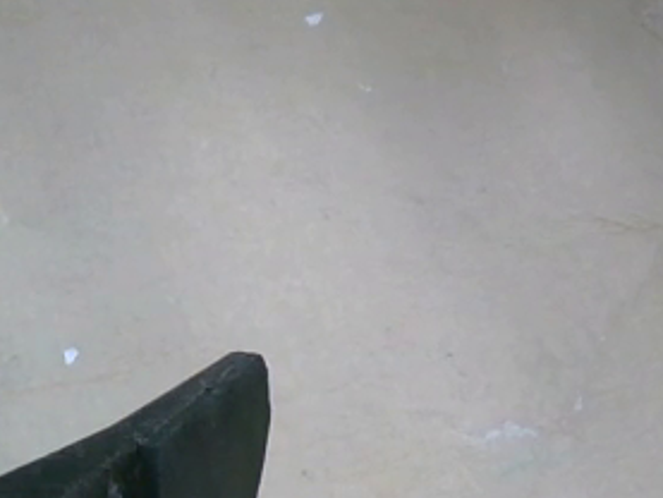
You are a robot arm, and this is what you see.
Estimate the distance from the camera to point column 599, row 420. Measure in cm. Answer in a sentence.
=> Looking through the camera, point column 599, row 420 is about 35.1 cm away.
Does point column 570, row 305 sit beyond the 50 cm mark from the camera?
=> no
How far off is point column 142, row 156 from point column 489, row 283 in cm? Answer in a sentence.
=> Between point column 489, row 283 and point column 142, row 156, the distance is 14.5 cm.
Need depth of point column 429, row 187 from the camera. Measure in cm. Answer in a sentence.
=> From where the picture was taken, point column 429, row 187 is about 38.1 cm away.
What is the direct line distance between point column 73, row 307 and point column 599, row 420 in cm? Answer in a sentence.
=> The vector from point column 73, row 307 to point column 599, row 420 has a length of 20.3 cm.
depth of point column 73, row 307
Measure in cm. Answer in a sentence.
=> The z-distance from the camera to point column 73, row 307 is 37.3 cm.
